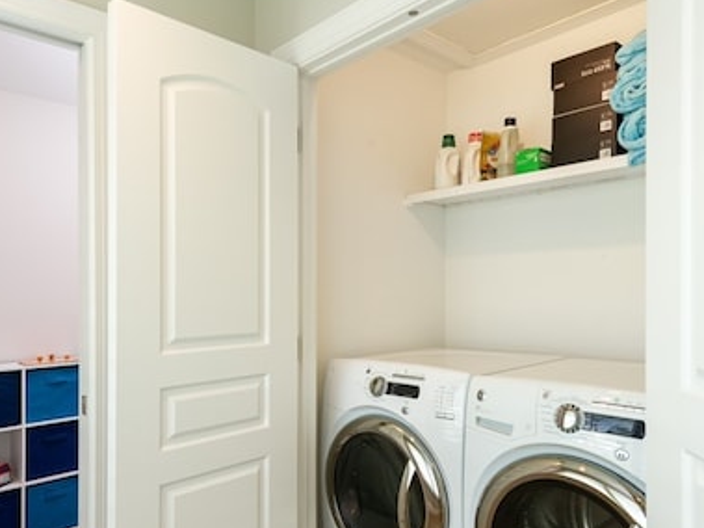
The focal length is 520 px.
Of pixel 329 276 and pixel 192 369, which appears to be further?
pixel 329 276

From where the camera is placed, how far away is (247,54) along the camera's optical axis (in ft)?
5.60

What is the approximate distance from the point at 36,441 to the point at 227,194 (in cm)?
216

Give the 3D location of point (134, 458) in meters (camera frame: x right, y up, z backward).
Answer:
(-0.57, -0.52, -1.36)

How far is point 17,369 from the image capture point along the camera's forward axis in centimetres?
278

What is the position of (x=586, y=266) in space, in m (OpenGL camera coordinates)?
(0.94, -0.02, -2.08)

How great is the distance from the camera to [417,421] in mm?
1625

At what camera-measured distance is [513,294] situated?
91.5 inches

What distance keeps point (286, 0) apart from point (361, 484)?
5.64ft

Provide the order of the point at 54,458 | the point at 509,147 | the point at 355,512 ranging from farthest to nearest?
the point at 54,458, the point at 509,147, the point at 355,512

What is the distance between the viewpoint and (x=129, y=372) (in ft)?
4.48

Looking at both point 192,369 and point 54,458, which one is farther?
point 54,458

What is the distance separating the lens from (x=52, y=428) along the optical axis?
288 centimetres

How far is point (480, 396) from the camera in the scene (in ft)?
4.84

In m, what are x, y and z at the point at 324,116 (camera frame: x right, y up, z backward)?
(-0.11, 0.59, -2.21)

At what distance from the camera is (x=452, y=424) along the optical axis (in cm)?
153

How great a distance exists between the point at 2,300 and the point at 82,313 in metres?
1.82

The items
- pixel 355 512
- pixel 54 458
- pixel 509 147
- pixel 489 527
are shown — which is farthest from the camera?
pixel 54 458

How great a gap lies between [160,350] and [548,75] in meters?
1.93

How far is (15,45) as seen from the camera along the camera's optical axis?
253 centimetres

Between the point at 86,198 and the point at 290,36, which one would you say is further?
the point at 290,36

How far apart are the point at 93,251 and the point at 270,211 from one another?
0.53 meters

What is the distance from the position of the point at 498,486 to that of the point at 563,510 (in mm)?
172
